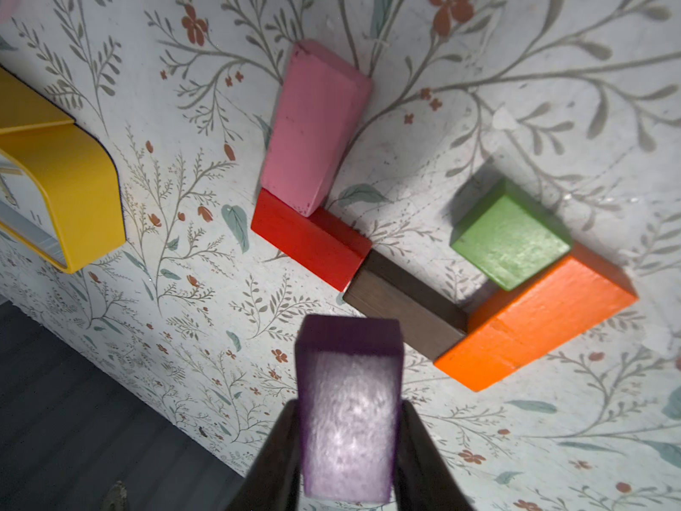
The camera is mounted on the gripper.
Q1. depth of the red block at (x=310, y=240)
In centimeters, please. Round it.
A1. 15 cm

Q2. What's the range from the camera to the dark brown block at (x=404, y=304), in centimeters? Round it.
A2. 15 cm

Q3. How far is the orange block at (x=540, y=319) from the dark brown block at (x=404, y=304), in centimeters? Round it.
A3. 6 cm

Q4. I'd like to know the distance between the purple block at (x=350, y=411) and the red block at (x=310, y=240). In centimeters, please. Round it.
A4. 9 cm

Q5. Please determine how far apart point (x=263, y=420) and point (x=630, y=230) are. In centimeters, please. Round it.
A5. 38 cm

